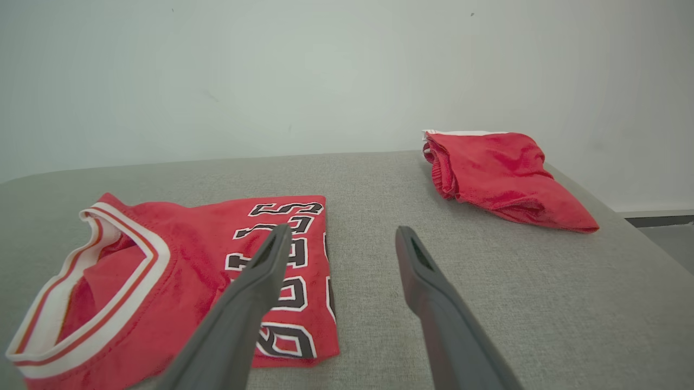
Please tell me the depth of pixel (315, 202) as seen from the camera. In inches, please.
10.2 in
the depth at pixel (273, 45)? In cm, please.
51.4 cm
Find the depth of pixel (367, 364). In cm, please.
16.7 cm
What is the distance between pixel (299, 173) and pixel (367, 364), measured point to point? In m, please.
0.267 m
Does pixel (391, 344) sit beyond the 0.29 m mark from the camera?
no
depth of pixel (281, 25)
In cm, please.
49.4 cm
